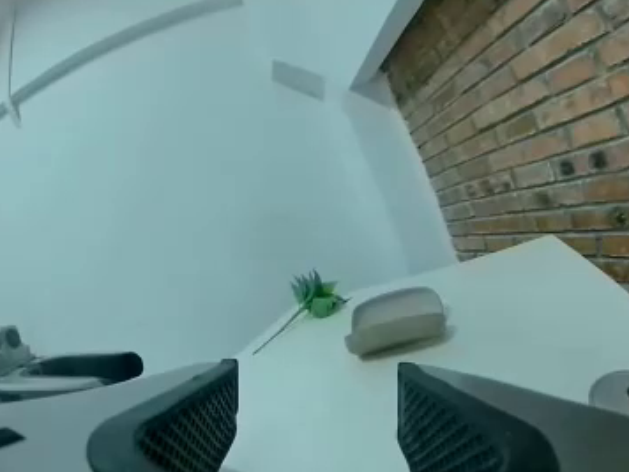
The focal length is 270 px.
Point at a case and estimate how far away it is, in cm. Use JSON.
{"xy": [394, 319], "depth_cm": 38.5}
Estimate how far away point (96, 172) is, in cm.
89.9
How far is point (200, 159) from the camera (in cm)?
96.0
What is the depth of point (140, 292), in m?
0.900
